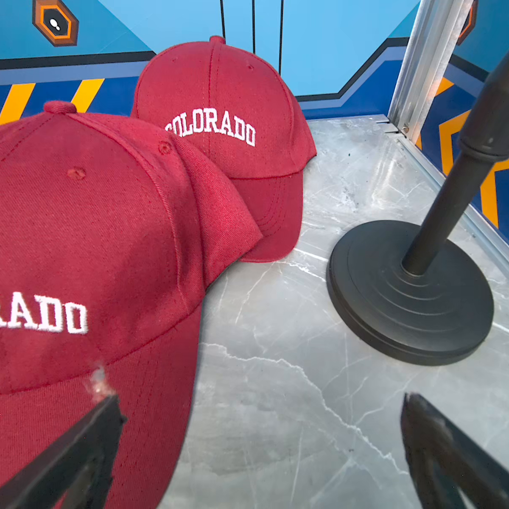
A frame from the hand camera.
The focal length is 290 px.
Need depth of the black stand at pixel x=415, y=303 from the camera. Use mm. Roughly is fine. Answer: The distance from the camera to the black stand at pixel x=415, y=303 is 193 millimeters.
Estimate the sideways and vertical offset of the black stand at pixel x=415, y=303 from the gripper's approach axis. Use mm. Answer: In the gripper's own frame, pointing the fingers straight at the black stand at pixel x=415, y=303 calls for a shift of 103 millimeters right and 29 millimeters down.
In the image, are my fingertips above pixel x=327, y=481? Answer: Yes.
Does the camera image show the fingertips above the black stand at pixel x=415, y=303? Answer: No.
